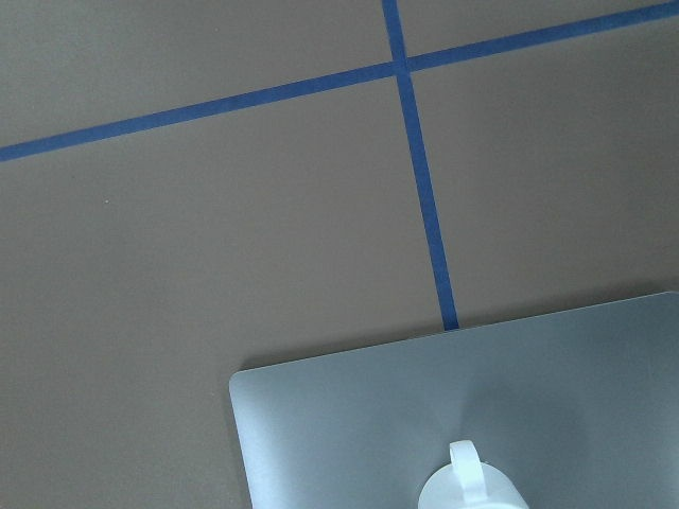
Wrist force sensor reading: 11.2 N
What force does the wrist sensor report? 11.2 N
Camera-to-point at pixel (x=362, y=423) range? 12.9 in, roughly.
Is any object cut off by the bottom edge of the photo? Yes, the bottom edge cuts off an object.
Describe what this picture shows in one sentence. A white object with a handle-like tab, partly cut off by the bottom edge, is on a flat grey panel with rounded corners, on a brownish-grey surface marked with crossing blue lines.
Based on this photo, what's the distance between the cup at pixel (x=466, y=487) and point (x=644, y=65)? Just about 11.3 in.
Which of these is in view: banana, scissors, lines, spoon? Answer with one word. Lines
